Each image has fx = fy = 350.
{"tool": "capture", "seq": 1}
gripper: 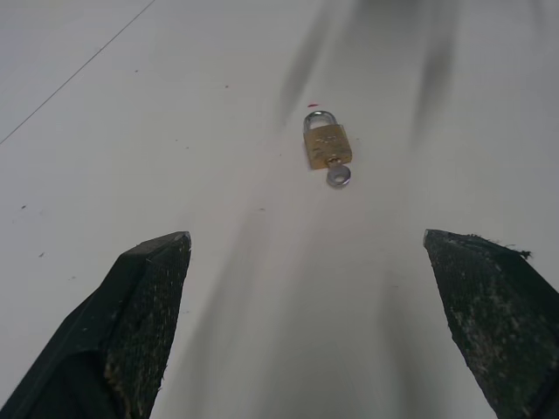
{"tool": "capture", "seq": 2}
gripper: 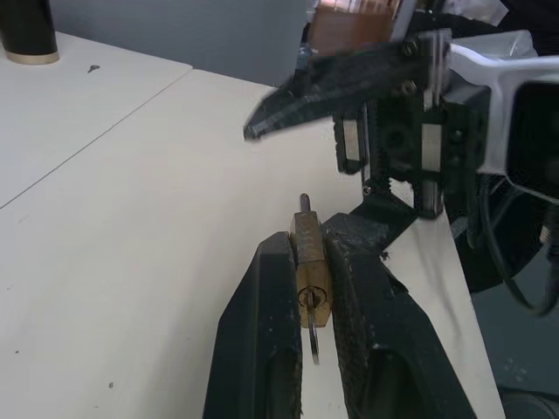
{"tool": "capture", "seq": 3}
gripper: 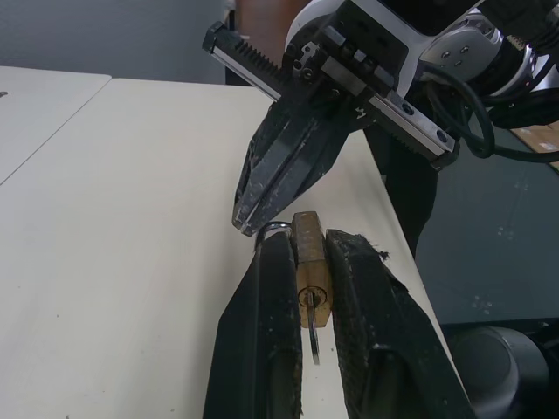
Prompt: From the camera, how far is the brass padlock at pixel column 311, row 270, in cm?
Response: approximately 8.8 cm

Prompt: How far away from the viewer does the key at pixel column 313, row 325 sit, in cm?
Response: approximately 8.7 cm

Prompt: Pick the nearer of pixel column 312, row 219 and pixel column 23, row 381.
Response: pixel column 312, row 219

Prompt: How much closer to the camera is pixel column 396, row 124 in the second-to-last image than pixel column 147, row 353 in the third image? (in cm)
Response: 7.4 cm

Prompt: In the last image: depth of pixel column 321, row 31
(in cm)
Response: approximately 12.9 cm

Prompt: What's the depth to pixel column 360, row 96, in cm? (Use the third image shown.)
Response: approximately 13.5 cm

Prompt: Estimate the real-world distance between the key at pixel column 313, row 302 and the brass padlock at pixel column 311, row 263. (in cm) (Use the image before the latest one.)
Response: approximately 1.1 cm

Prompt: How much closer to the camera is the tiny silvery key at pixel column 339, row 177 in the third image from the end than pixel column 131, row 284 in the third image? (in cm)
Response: 6.5 cm

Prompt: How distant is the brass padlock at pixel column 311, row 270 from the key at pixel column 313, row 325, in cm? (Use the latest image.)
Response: approximately 1.4 cm

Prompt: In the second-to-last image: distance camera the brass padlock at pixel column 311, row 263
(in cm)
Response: approximately 8.9 cm

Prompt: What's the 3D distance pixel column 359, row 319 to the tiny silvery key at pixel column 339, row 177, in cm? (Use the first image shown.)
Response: approximately 7.5 cm

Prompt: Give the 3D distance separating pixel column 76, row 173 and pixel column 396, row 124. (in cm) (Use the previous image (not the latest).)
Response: approximately 29.0 cm

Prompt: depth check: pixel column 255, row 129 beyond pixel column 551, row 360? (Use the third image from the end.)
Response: yes

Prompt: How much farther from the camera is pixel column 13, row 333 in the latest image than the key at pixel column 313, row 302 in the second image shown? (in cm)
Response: 12.3 cm

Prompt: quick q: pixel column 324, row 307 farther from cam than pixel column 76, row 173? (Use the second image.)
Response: no

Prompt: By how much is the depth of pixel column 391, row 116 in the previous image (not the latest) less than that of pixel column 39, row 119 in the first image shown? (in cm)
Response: 13.1 cm

